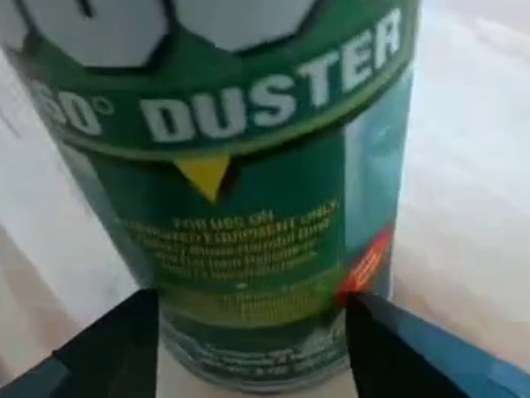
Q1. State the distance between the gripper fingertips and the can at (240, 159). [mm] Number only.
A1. 46

